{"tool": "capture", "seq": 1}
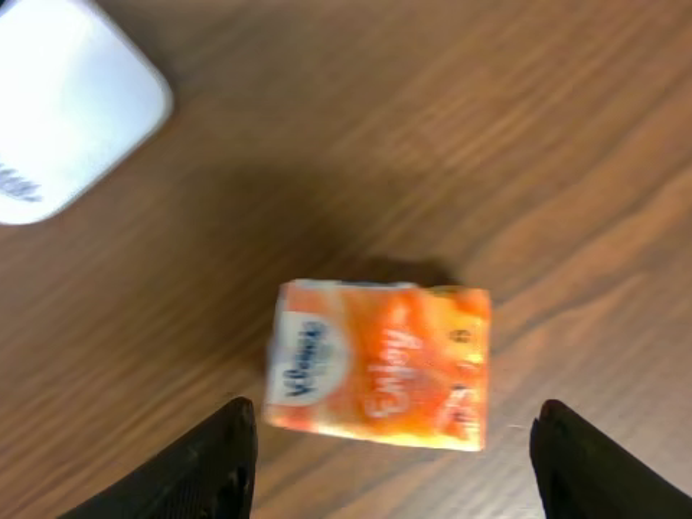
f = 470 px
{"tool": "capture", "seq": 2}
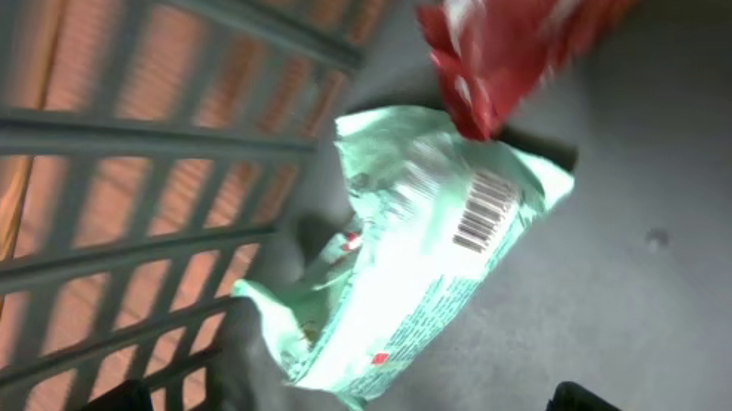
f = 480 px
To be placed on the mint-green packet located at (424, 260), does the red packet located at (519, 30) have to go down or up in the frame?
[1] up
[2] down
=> [2] down
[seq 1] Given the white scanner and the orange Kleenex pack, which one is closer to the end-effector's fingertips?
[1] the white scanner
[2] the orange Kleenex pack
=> [2] the orange Kleenex pack
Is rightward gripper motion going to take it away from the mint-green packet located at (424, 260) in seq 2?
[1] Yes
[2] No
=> [2] No
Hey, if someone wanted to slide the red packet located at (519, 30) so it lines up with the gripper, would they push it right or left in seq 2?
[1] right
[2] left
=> [2] left
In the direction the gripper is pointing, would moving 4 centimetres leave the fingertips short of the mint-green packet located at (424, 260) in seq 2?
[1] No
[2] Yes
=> [2] Yes
